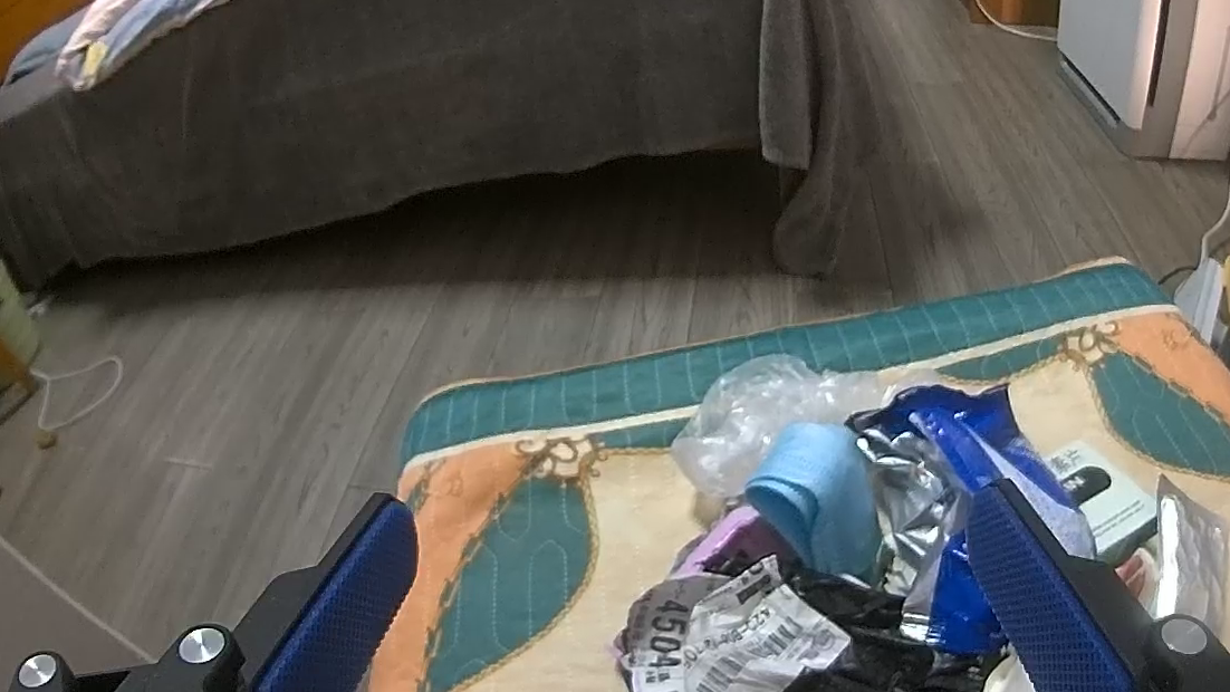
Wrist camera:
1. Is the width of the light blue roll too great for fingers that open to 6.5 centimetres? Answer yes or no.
no
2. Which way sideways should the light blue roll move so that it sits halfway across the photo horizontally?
left
